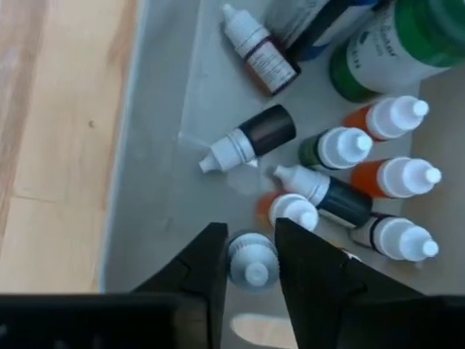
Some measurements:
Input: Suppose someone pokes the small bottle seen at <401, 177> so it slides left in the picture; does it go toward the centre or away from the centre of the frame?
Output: Toward the centre.
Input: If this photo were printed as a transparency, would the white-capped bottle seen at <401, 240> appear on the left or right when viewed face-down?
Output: Left.
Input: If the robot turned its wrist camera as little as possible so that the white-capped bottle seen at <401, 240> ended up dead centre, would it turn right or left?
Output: Right.
